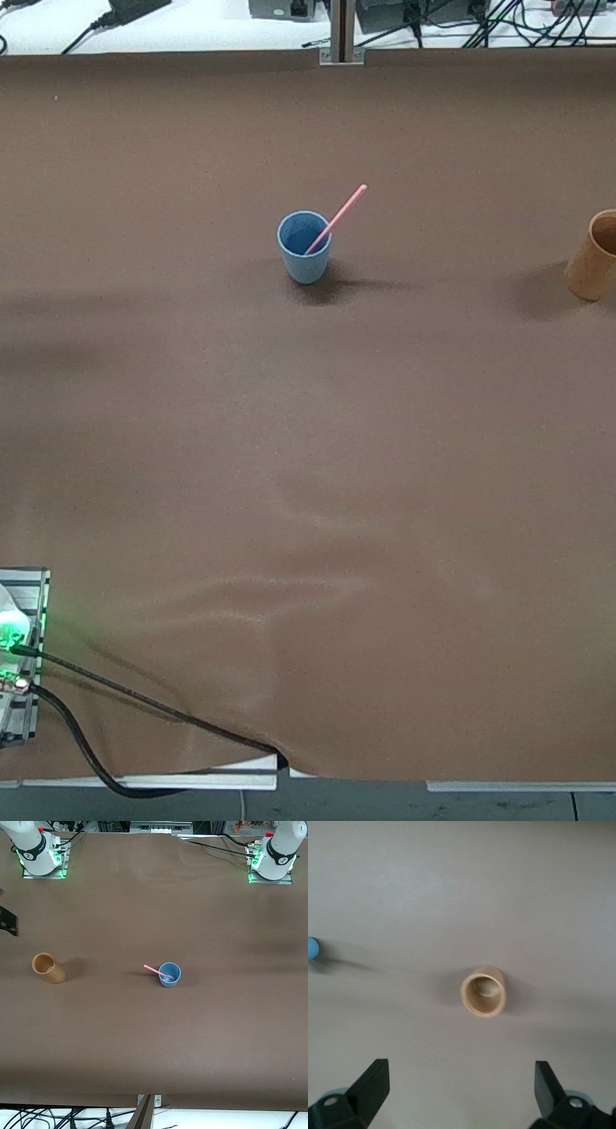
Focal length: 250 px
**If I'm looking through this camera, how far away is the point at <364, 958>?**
61.8 centimetres from the camera.

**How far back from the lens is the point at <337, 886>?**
About 59.5 centimetres.

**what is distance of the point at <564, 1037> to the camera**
57.4 centimetres from the camera.

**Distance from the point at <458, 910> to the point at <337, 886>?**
approx 29.0 centimetres

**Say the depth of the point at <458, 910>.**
That's 55.9 centimetres.

